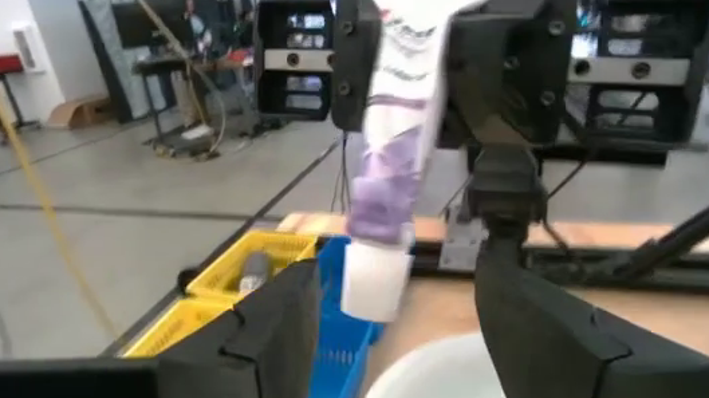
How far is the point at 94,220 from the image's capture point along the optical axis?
304.5 centimetres

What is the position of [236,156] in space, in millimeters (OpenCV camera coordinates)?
(-1103, -402, 4057)

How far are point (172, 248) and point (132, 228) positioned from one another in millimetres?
519

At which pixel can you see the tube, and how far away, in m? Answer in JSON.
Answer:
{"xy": [392, 134], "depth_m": 0.131}

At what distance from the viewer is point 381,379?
16.2cm

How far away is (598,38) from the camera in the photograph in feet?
0.55

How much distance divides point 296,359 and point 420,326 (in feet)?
1.44

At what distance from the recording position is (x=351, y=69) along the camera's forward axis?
0.576ft

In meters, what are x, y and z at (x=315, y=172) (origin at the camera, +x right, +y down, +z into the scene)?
(-0.309, -0.214, 3.462)

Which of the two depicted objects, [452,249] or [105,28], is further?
[105,28]

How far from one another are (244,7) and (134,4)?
1.44 metres

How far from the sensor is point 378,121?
13.2cm

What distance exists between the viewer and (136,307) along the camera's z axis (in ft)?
6.72

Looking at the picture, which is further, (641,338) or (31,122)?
(31,122)

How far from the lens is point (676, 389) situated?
0.156 feet

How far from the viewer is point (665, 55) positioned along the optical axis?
16.1 cm

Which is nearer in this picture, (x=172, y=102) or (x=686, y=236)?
(x=686, y=236)

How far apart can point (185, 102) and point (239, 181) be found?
1.44m
